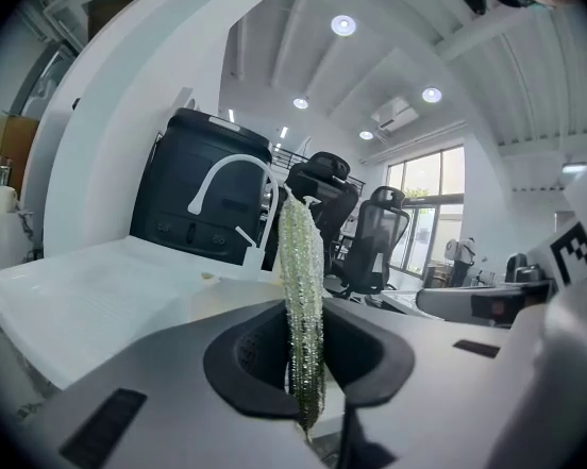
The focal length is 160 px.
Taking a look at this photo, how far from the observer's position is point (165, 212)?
0.534m

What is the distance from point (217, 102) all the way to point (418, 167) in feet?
20.579

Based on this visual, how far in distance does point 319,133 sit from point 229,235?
606.3 cm

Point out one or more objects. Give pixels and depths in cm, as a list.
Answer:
- scrubber [301,284]: 8.0 cm

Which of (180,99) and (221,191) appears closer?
(221,191)

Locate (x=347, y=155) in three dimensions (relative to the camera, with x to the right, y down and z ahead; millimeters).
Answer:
(2149, -3174, 5785)

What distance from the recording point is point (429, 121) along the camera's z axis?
3224 mm

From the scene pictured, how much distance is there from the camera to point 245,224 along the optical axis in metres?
0.695

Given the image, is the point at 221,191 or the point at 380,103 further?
the point at 380,103

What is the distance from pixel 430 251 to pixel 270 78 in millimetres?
7594

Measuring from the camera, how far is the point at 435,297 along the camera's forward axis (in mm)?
120

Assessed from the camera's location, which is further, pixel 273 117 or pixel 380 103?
pixel 273 117

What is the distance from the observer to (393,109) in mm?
3532

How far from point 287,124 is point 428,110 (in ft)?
15.190

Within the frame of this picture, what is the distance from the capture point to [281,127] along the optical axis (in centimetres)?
490.5

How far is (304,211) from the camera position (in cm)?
8.9

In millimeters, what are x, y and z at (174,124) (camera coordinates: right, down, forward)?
(-489, -431, 484)

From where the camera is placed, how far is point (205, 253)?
2.050ft
